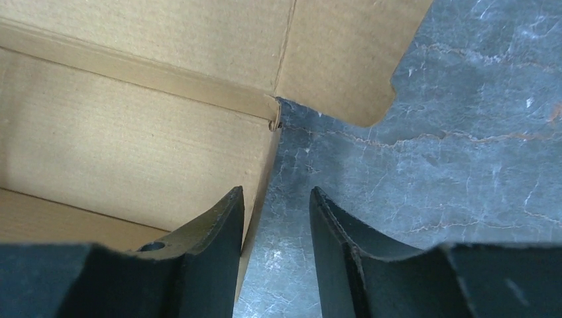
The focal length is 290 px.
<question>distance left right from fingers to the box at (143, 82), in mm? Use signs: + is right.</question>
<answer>-78</answer>
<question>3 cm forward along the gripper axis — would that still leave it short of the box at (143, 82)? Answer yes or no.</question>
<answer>yes</answer>
